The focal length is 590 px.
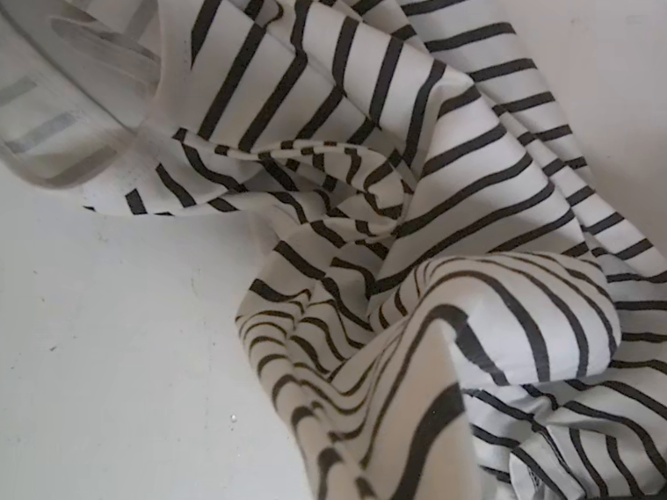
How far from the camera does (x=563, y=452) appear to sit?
0.290 m

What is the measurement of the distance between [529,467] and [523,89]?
0.193 metres

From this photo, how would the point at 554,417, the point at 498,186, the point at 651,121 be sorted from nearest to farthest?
the point at 498,186 < the point at 554,417 < the point at 651,121

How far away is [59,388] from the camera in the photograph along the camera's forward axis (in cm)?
26.7

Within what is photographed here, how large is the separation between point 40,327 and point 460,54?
22.3 cm

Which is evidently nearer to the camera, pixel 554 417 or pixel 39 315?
pixel 39 315

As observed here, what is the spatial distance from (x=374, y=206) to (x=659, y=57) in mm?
226

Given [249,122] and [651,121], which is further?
[651,121]

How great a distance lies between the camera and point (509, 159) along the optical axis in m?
0.257

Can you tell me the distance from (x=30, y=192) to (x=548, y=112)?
0.246 meters

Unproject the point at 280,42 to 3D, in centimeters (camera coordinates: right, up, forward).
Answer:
(-1.9, 8.2, 27.3)

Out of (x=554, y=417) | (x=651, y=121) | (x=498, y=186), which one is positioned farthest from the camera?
(x=651, y=121)

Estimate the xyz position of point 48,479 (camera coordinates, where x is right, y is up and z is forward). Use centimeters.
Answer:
(-11.3, -9.0, 26.3)

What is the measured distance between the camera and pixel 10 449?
26.2 cm

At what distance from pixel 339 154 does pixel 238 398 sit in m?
0.114

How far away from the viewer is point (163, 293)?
0.278 metres

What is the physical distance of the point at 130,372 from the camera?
0.896 ft

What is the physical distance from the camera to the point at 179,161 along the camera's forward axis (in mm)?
269

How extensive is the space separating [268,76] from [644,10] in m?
0.244

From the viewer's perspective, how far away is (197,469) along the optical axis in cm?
27.6

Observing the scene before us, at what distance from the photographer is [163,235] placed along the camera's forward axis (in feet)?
0.919

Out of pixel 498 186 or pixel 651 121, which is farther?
pixel 651 121

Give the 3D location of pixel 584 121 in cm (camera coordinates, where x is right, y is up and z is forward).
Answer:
(15.0, 7.2, 33.6)
